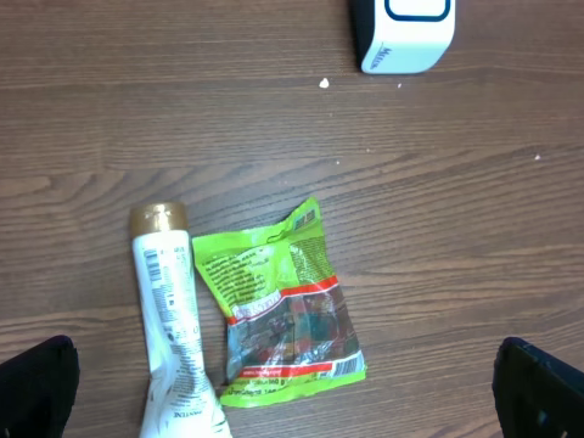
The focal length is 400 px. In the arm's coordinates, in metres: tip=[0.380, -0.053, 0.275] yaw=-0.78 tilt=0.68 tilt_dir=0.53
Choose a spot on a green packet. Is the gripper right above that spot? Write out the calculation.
Green packet: pixel (296, 358)
Going straight down, the gripper lands at: (217, 313)
Offset right in the image ≈ 0.067 m
Offset up in the image ≈ -0.036 m
Image right, in the arm's axes = (cos(yaw), sin(yaw)) = (cos(-0.78), sin(-0.78)) = (0.711, -0.703)
Image up, in the arm's axes = (-sin(yaw), cos(yaw)) = (0.703, 0.711)
Move = offset right × image right + offset up × image up = 0.067 × (0.711, -0.703) + (-0.036) × (0.703, 0.711) = (0.022, -0.073) m
Target = tip + move = (0.380, -0.053) + (0.022, -0.073) = (0.402, -0.126) m
Distance to move = √(0.022² + (-0.073)²) = 0.076 m
Lined up (within 0.02 m)? 0.076 ≥ 0.02, so no
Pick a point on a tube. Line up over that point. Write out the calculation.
Tube: pixel (185, 414)
Going straight down, the gripper lands at: (217, 313)
Offset right in the image ≈ -0.023 m
Offset up in the image ≈ -0.075 m
Image right, in the arm's axes = (cos(yaw), sin(yaw)) = (cos(-0.78), sin(-0.78)) = (0.711, -0.703)
Image up, in the arm's axes = (-sin(yaw), cos(yaw)) = (0.703, 0.711)
Move = offset right × image right + offset up × image up = -0.023 × (0.711, -0.703) + (-0.075) × (0.703, 0.711) = (-0.069, -0.037) m
Target = tip + move = (0.380, -0.053) + (-0.069, -0.037) = (0.311, -0.090) m
Distance to move = √((-0.069)² + (-0.037)²) = 0.078 m
Already lined up (within 0.02 m)? 0.078 ≥ 0.02, so no
